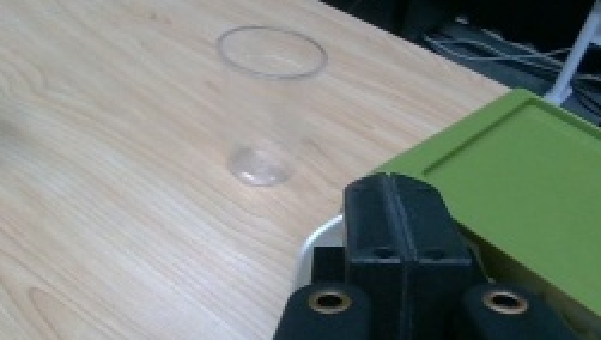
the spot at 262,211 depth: 35.5 centimetres
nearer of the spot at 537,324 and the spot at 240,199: the spot at 537,324
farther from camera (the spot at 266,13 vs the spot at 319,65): the spot at 266,13
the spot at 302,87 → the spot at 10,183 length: 19.8 centimetres
